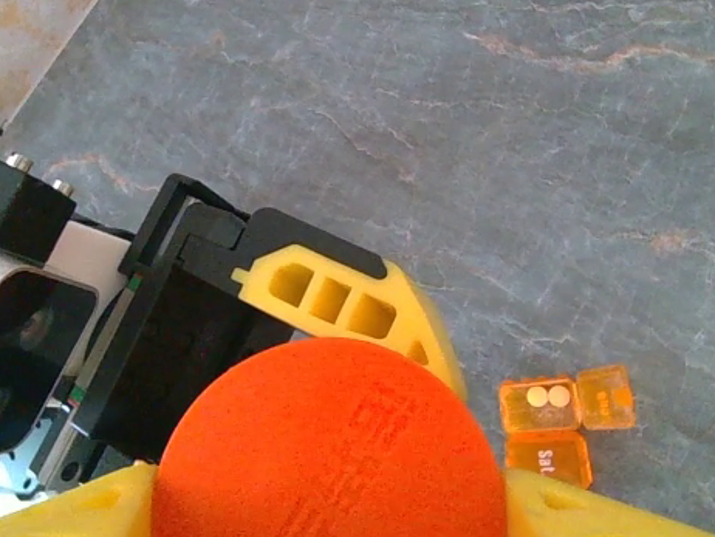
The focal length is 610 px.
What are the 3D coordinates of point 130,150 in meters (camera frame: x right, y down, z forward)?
(-0.200, -0.104, 0.525)

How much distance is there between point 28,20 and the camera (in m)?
0.64

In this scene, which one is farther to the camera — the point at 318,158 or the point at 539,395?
the point at 318,158

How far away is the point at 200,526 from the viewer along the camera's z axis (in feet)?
0.26

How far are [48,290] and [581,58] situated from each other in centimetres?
34.1

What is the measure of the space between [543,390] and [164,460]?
0.28m

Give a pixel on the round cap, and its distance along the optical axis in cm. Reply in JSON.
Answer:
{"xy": [330, 519], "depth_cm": 8.0}

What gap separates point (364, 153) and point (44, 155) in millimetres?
352

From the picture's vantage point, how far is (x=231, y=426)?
0.270 ft

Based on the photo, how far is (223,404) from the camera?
83 mm

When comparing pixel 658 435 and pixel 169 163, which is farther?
pixel 169 163

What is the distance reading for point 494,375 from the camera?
35.1 cm

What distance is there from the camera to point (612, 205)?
13.47 inches

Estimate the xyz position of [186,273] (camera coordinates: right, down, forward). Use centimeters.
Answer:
(-4.7, 0.1, 16.4)

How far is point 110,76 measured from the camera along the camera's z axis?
55.8 centimetres

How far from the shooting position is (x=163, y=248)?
0.17m

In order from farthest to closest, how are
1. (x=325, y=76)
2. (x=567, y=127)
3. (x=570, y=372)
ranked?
1. (x=325, y=76)
2. (x=567, y=127)
3. (x=570, y=372)

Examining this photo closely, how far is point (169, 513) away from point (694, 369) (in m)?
0.30
